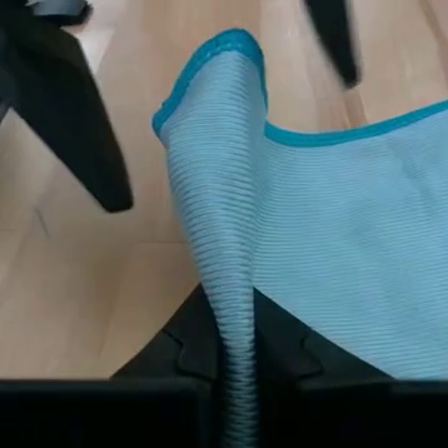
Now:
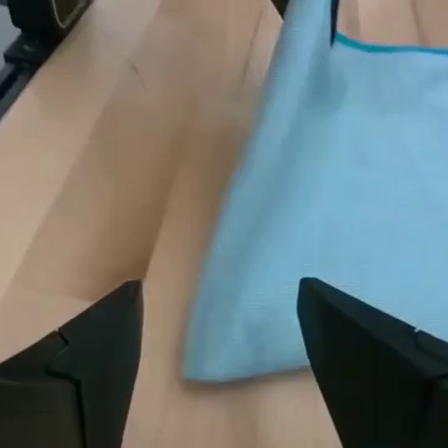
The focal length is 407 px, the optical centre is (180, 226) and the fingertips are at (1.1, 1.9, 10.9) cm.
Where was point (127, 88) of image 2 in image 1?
[35, 238]
